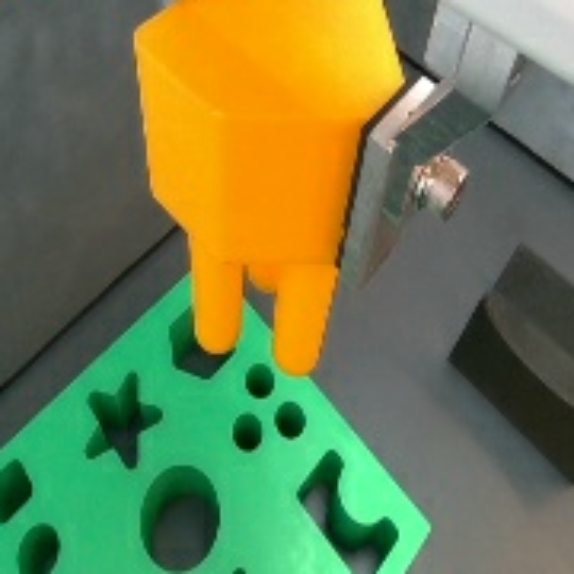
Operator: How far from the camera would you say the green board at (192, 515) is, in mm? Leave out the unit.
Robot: 371
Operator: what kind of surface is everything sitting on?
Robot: a plain dark grey surface
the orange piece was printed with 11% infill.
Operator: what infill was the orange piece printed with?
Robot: 11%
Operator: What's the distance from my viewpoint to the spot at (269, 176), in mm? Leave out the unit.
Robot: 120
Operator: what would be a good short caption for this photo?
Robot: three-pronged peg held over a shape-sorting board
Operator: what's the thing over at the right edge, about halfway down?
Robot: a black block with a curved cutout
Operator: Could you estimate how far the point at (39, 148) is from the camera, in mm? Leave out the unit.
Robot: 401
